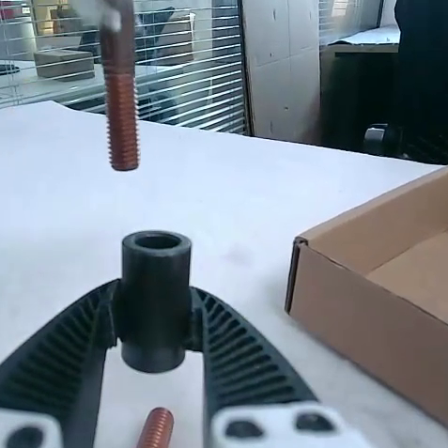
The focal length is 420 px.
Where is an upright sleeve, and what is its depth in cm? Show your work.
Pixel: (155, 283)
Edge pixels: (153, 372), (156, 230)
Size in the image = √((156 − 153)² + (372 − 230)²) = 142 px
True size ≈ 4.1 cm
Depth = focal length × true size / size in the image = 420 × 4.1 / 142 = 12.1 cm
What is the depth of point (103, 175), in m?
0.372
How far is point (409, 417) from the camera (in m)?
0.161
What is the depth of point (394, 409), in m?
0.164
